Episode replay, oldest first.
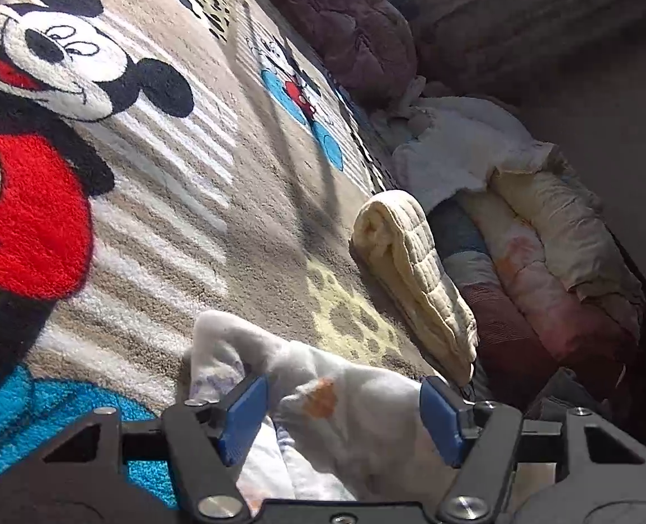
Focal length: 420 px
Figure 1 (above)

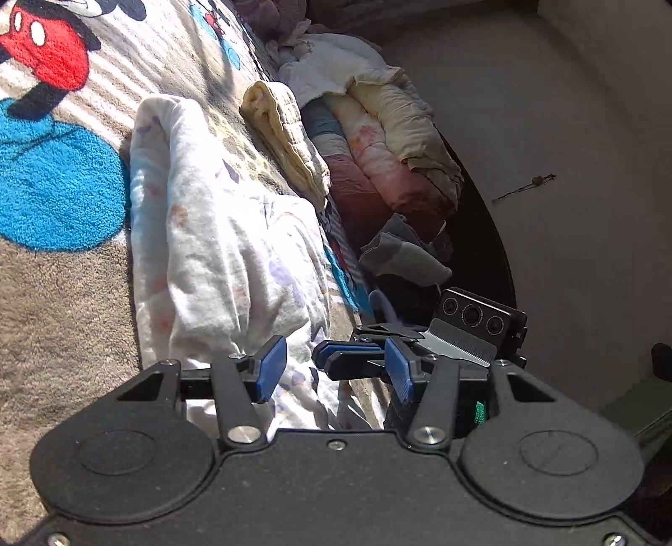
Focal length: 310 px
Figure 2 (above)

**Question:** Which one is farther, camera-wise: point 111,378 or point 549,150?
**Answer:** Point 549,150.

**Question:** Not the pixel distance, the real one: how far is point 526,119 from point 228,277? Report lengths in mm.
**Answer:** Around 1795 millimetres.

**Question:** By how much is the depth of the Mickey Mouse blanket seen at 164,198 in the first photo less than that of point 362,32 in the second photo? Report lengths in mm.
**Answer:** 1274 millimetres.

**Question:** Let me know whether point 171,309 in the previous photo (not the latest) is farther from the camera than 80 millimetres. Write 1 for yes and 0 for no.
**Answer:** 1

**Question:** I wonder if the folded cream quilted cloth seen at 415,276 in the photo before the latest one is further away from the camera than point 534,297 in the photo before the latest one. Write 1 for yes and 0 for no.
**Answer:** 0

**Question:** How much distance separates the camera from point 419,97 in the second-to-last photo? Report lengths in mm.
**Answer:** Around 1371 millimetres.

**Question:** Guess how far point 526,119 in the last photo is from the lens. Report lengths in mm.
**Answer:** Around 1325 millimetres.

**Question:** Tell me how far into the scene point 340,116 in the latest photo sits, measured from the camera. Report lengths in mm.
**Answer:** Around 911 millimetres.

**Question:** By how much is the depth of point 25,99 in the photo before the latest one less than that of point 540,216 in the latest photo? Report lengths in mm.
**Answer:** 1119 millimetres.

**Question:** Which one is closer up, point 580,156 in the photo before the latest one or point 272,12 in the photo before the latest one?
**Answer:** Point 272,12 in the photo before the latest one.

